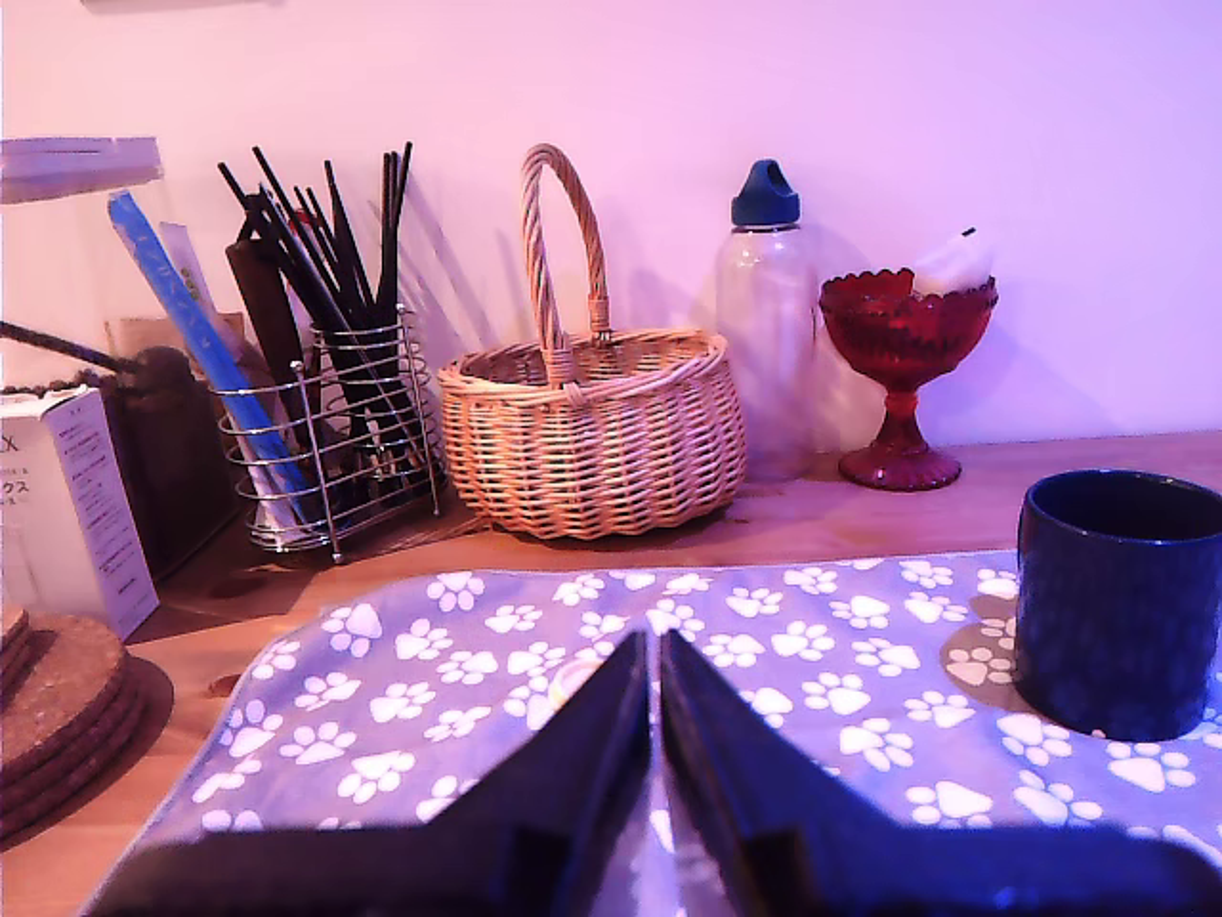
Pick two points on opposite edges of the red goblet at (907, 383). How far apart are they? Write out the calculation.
Physical size ≈ 16.3 cm
Opposite edges: (907, 270), (907, 490)
Apparent size = 490 - 270 = 220 px
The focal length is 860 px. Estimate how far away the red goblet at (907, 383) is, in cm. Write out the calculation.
Distance = focal length * physical size / apparent size = 860 * 16.3 / 220 = 63.7 cm
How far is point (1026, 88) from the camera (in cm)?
63.0
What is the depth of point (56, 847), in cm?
37.2
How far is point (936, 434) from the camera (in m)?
0.732
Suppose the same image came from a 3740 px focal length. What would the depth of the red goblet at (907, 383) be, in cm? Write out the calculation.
Distance = focal length * physical size / apparent size = 3740 * 16.3 / 220 = 277.1 cm
